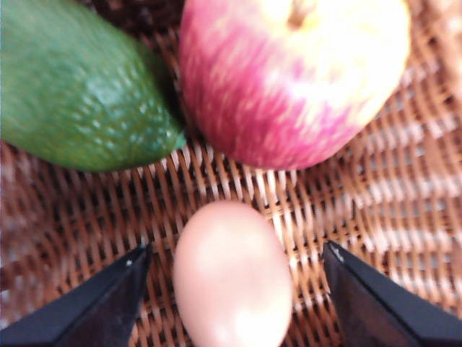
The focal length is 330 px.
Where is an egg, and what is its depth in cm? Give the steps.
Pixel: (233, 285)
Endpoints: (173, 273), (289, 273)
Apparent span = 289 - 173 = 116 px
Physical span ≈ 4.2 cm
Distance = focal length * physical span / apparent span = 330 * 4.2 / 116 = 11.9 cm
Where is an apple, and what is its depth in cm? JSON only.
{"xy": [284, 77], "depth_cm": 8.2}
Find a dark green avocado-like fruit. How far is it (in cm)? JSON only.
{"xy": [89, 104], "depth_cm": 9.6}
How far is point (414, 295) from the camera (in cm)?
8.6
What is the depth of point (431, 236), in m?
0.129
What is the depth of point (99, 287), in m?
0.090
